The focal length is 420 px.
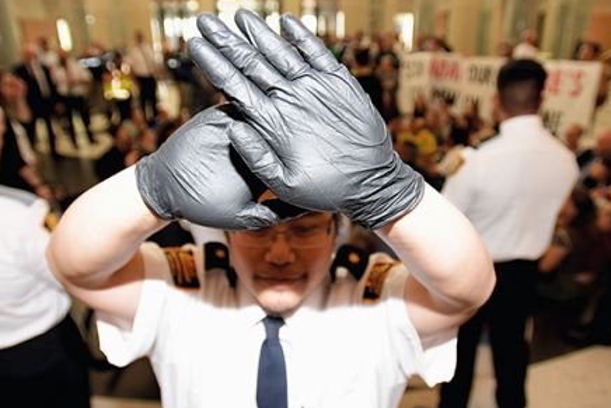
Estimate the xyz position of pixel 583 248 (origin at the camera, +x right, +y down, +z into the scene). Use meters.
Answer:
(2.18, 0.35, 3.35)

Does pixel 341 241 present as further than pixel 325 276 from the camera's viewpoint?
Yes

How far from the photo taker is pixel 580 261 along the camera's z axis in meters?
3.39

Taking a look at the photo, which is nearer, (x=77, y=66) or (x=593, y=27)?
(x=77, y=66)

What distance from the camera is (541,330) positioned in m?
3.01

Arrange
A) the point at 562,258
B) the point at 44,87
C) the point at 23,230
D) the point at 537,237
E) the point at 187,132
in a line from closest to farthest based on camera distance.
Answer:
the point at 187,132 < the point at 23,230 < the point at 537,237 < the point at 562,258 < the point at 44,87

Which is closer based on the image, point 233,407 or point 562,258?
point 233,407

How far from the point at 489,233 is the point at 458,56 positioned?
404 cm

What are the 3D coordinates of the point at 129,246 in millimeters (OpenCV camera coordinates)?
(-310, 73, 740)

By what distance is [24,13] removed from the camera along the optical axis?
9915 mm

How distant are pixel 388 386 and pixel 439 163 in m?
3.60

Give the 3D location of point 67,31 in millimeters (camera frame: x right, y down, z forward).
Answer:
(-5468, -3969, 9357)

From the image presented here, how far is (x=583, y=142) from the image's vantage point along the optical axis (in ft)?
22.8

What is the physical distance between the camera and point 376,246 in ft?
9.58

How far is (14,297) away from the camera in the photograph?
142 centimetres

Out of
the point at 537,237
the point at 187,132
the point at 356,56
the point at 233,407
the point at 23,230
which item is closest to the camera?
the point at 187,132

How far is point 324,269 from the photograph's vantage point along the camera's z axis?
973 mm

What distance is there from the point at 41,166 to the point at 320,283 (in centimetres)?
649

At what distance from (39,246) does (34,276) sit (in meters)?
0.12

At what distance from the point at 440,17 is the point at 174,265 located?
1332 cm

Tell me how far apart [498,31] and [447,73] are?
8.99 metres

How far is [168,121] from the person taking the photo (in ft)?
10.5

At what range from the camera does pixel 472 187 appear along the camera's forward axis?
189cm
